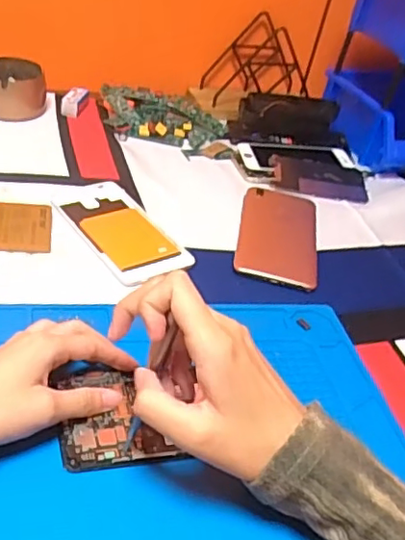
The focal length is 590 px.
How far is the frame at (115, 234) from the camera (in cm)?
56.4
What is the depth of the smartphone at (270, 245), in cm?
57.7
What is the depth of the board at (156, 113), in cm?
73.8
